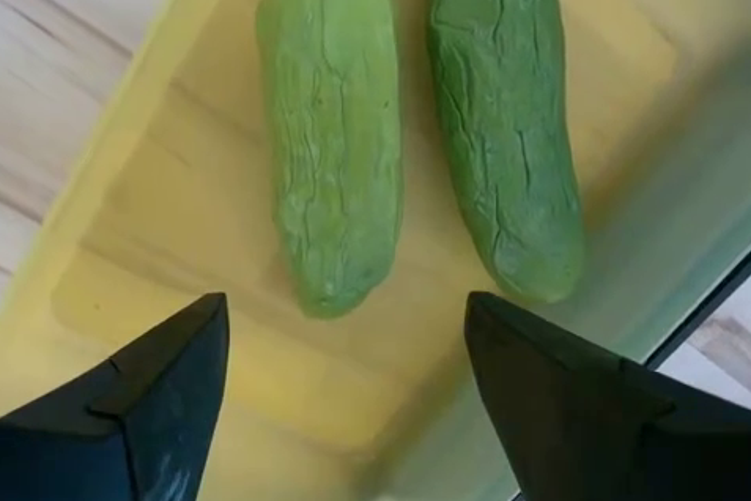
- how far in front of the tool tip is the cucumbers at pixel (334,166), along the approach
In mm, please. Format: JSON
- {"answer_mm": 62}
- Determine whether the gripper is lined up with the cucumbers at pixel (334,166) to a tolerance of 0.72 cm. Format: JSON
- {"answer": false}
